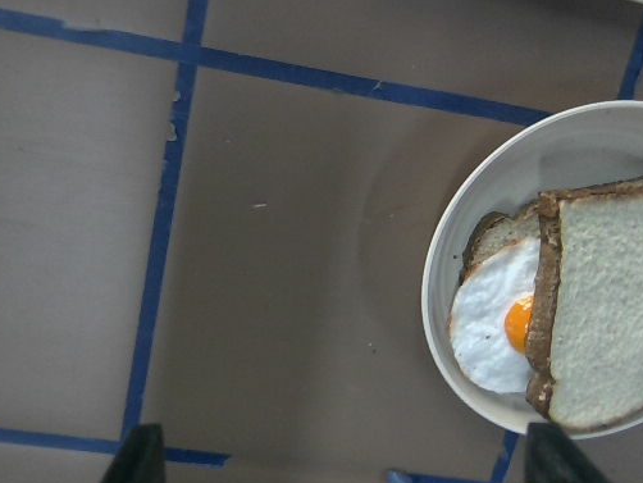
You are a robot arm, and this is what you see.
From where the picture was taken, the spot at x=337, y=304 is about 354 millimeters away.
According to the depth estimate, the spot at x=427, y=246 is 351 millimeters from the camera.
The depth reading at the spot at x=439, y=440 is 391 millimeters.
